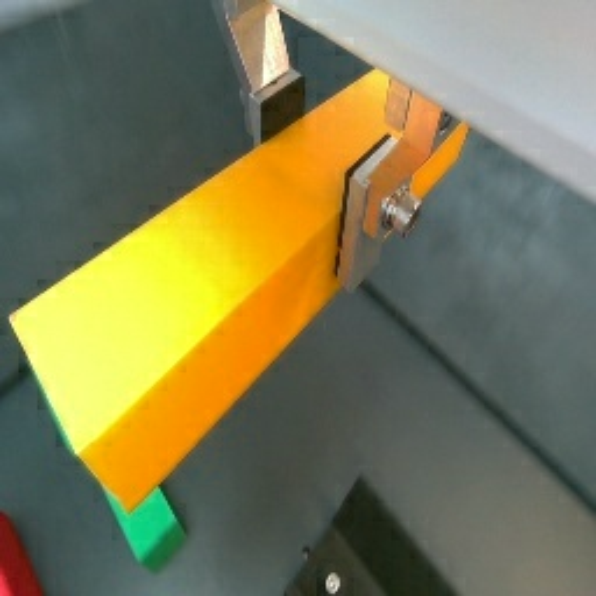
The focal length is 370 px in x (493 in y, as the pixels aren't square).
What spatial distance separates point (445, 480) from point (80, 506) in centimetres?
31.5

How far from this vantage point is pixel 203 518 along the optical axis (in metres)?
0.300

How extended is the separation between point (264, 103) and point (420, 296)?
0.971 ft

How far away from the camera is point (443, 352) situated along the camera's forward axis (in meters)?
0.382

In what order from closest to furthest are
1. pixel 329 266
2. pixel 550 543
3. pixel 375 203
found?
pixel 375 203 < pixel 329 266 < pixel 550 543

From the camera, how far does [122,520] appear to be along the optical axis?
0.254 meters

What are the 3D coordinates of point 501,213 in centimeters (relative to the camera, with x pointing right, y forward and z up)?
(19.6, 33.6, 6.1)

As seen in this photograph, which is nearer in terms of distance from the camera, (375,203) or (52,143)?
(375,203)

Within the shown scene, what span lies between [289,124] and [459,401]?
29.9cm

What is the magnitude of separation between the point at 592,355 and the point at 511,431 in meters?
0.086

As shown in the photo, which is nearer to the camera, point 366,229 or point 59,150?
point 366,229

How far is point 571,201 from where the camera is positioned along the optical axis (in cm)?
29.0

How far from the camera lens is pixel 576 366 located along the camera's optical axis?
32.3 cm

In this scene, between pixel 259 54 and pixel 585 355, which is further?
pixel 585 355

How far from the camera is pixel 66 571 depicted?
27.6cm

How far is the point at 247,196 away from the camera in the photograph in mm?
133

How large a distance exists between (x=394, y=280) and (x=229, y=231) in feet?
1.021

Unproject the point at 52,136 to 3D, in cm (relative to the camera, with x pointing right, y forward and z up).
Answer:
(-21.7, 32.9, 11.3)

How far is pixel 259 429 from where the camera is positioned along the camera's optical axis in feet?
1.108

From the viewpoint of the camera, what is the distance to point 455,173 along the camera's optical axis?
1.164 feet

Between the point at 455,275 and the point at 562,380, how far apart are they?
0.385ft

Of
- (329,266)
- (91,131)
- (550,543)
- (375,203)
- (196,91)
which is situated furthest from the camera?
(196,91)

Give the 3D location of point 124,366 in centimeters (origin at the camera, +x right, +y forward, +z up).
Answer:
(-4.4, 9.5, -1.3)
